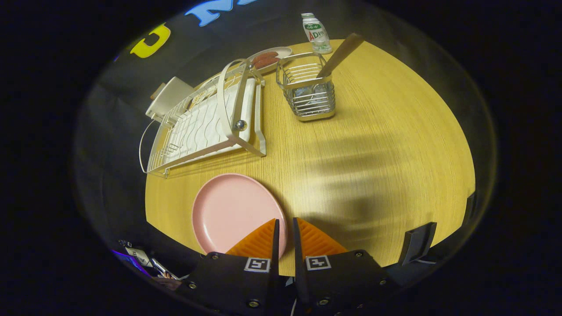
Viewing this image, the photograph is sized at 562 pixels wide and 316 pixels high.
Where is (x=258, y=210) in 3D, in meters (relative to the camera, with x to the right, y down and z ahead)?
(-0.041, 0.082, 0.206)

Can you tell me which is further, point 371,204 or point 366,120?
point 366,120

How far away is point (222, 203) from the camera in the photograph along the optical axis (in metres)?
0.23

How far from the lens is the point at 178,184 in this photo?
0.32m

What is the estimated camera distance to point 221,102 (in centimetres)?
15.0

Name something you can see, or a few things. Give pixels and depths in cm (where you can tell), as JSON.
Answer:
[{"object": "dark clamp", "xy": [419, 241]}, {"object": "white dish rack", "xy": [206, 118], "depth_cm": 34.3}, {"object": "small white bottle", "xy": [316, 32]}, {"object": "long pale handle", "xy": [340, 54]}, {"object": "wire basket", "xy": [309, 89]}, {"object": "pink plate", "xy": [232, 210], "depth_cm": 22.1}]

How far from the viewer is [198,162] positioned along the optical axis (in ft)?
1.03

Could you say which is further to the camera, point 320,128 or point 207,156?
point 207,156

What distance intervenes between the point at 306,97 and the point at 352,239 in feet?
0.78

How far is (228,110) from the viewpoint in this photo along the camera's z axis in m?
0.32

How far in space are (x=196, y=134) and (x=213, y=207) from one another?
24.2 cm

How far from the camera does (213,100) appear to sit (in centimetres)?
36.7

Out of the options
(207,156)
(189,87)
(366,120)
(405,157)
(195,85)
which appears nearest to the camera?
(405,157)

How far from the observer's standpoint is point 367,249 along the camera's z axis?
0.458 feet

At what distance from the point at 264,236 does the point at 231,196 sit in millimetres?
147

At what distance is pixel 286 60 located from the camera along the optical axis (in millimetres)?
182

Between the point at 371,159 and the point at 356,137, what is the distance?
0.05 meters

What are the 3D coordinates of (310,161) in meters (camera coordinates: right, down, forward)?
(0.038, -0.005, 0.217)
